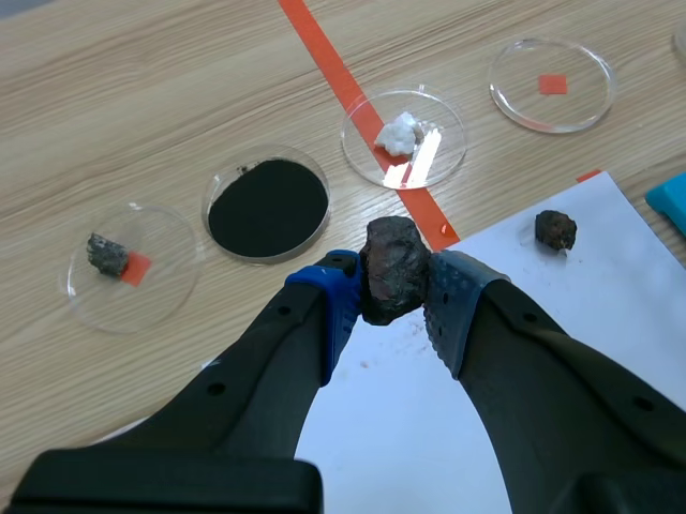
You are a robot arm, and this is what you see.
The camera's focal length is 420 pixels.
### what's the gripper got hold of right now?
it's holding a dark, rough lump that looks like a rock.

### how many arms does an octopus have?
an octopus has eight arms.

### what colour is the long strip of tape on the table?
orange-red

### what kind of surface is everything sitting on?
it's all on a light wood-grain tabletop.

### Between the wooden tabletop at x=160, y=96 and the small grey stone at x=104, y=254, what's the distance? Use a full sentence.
From the wooden tabletop at x=160, y=96 to the small grey stone at x=104, y=254 it is 15.1 centimeters.

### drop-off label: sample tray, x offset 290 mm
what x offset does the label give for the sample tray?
the label gives an x offset of 290 mm.

